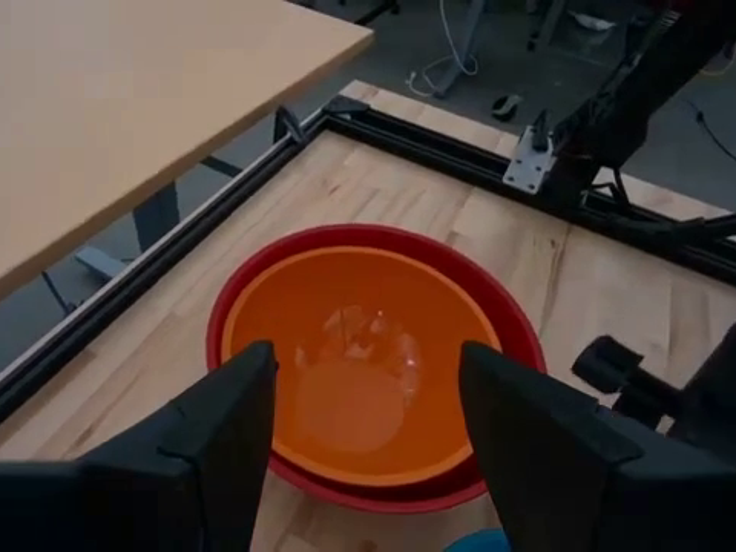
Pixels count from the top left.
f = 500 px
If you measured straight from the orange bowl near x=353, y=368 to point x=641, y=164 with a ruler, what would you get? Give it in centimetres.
Best guess: 283.0 cm.

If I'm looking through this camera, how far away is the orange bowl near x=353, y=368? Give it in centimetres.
45.9 cm or so.

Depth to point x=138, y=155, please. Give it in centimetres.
Point x=138, y=155 sits about 60.1 cm away.

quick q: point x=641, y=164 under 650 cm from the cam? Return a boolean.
True

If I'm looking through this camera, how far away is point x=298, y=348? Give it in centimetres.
Close to 44.5 cm.

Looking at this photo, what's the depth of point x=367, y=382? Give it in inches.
17.9 in from the camera.

